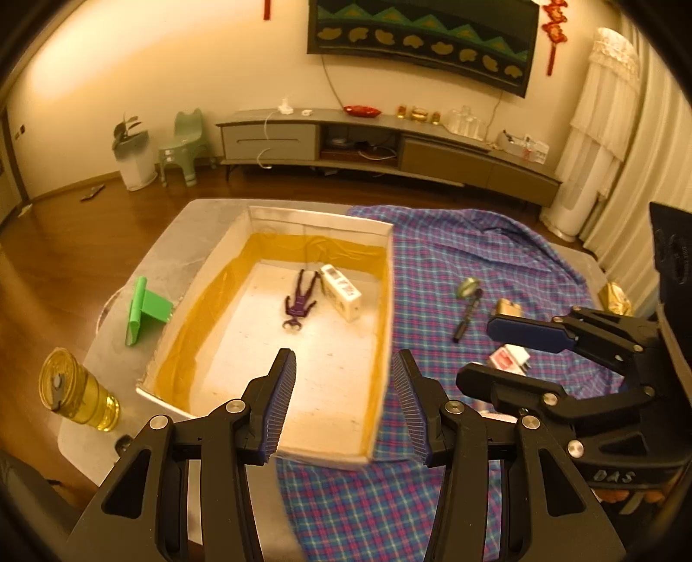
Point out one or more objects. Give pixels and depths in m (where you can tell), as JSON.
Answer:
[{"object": "checked cloth", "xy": [497, 259], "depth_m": 0.528}, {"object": "yellow jar", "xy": [78, 391]}, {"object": "white box", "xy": [385, 277]}, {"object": "grey table", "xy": [203, 225], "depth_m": 0.551}, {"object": "green stand", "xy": [144, 308], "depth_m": 0.330}]

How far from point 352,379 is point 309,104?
5.833 feet

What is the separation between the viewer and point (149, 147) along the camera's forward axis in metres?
1.51

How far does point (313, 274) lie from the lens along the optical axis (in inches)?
17.70

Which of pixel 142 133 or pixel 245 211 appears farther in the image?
pixel 142 133

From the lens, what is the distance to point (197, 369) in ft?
0.98

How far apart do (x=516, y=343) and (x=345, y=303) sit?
249 mm

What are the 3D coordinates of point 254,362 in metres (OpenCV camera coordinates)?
(-0.121, 0.104, 0.344)

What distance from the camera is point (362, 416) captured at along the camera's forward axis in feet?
0.99

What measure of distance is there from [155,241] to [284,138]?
37.75 inches

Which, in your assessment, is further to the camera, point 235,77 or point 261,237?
point 235,77

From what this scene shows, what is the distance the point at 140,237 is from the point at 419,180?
6.259 ft

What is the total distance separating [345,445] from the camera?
0.28m

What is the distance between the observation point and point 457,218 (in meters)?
0.57

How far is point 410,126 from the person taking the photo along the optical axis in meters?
1.34

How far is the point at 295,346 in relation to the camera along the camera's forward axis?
36.5 centimetres

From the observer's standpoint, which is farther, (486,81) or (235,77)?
(235,77)

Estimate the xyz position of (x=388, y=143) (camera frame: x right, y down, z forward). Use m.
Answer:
(0.311, -0.961, 1.593)
